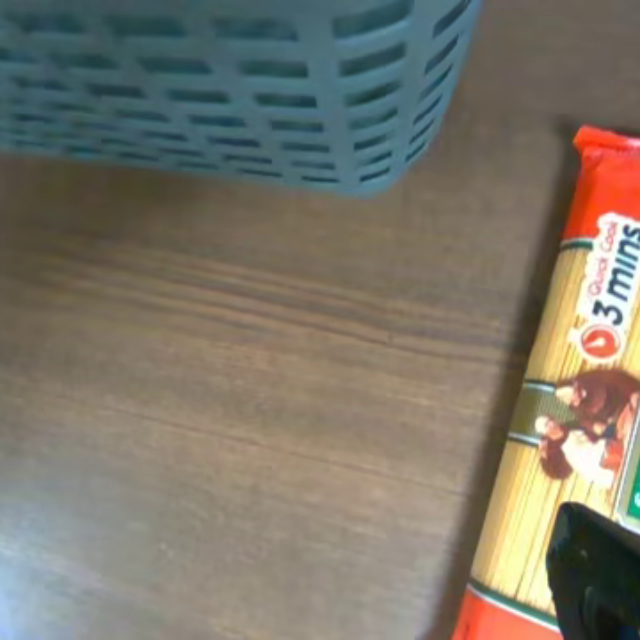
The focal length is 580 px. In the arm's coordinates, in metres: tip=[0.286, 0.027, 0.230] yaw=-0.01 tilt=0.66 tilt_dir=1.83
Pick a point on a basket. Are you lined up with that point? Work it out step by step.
Basket: at (285, 91)
Where the gripper would land, going straight down: (356, 465)
Offset right in the picture ≈ -0.012 m
Offset up in the picture ≈ 0.139 m
Picture right, in the arm's axes = (cos(yaw), sin(yaw)) = (cos(-0.01), sin(-0.01)) = (1.000, -0.010)
Picture up, in the arm's axes = (-sin(yaw), cos(yaw)) = (0.010, 1.000)
Move = offset right * picture right + offset up * picture up = -0.012 * (1.000, -0.010) + 0.139 * (0.010, 1.000) = (-0.011, 0.139) m
Target = tip + move = (0.286, 0.027) + (-0.011, 0.139) = (0.275, 0.166) m
Length of the move = sqrt((-0.011)^2 + 0.139^2) = 0.139 m
Lined up (within 0.02 m)? 0.139 >= 0.02, so no
